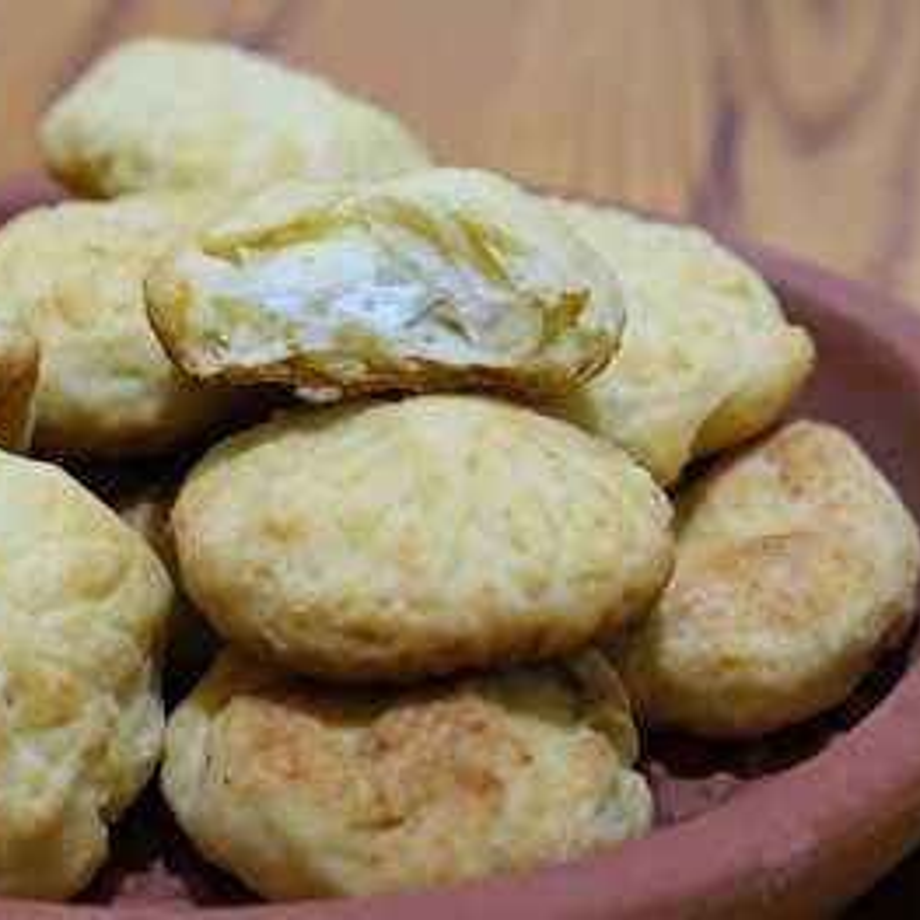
If you stretched a string from the white cheese filling at column 372, row 302 straight to the stack of biscuit at column 236, row 501, how long would it be? [m] No need to be exact.

0.03 meters

Figure out the length of the white cheese filling at column 372, row 302. [m] No need to be exact.

0.04 meters

